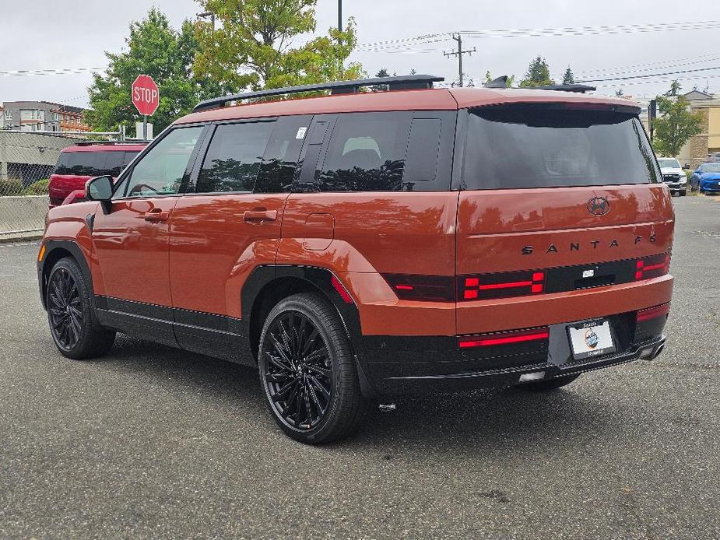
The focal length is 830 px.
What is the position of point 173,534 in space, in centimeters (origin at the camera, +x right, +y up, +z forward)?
(-73, -104, 327)

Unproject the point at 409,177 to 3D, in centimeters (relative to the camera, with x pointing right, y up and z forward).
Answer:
(24, 44, 399)

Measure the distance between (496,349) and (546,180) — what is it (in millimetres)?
858

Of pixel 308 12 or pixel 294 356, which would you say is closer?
pixel 294 356

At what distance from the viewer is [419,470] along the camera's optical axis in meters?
3.97

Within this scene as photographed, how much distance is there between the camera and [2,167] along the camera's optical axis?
2969 cm

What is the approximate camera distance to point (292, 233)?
438cm

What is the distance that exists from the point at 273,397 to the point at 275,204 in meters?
1.07

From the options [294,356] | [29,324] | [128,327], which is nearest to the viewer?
[294,356]

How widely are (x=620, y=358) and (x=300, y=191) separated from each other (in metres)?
1.89

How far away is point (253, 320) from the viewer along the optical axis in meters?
4.78

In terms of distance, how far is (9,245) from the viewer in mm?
16234

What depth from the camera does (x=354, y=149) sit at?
431 centimetres

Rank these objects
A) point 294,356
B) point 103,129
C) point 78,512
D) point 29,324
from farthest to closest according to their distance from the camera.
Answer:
point 103,129 → point 29,324 → point 294,356 → point 78,512

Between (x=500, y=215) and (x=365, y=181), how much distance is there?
73 centimetres

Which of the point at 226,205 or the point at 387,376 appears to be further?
the point at 226,205

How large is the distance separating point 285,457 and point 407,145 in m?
1.67

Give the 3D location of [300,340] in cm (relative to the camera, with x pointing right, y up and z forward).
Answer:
(-31, -37, 443)

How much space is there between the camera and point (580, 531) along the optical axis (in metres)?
3.27

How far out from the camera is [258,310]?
478cm

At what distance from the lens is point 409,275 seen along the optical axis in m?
3.89

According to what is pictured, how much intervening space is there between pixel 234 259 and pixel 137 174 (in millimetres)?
1481

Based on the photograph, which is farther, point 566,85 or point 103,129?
point 103,129
